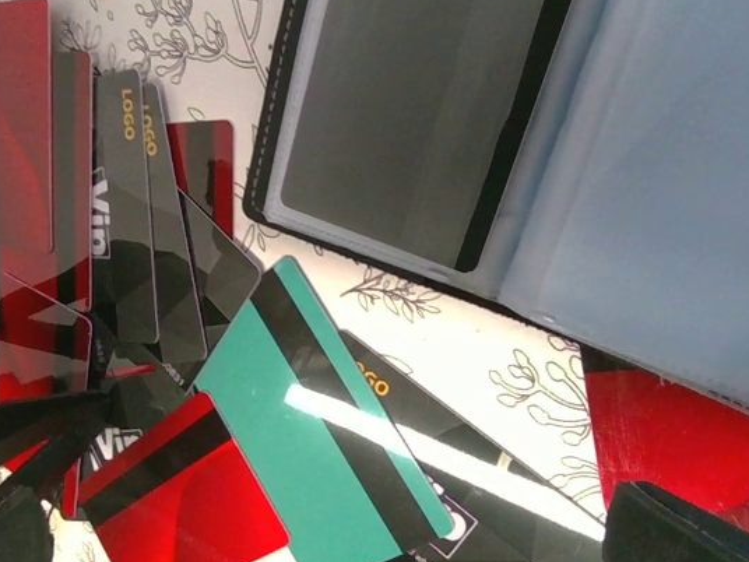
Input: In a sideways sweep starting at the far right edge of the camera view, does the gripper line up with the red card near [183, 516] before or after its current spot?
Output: After.
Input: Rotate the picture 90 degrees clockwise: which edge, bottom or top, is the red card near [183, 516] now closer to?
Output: Top.
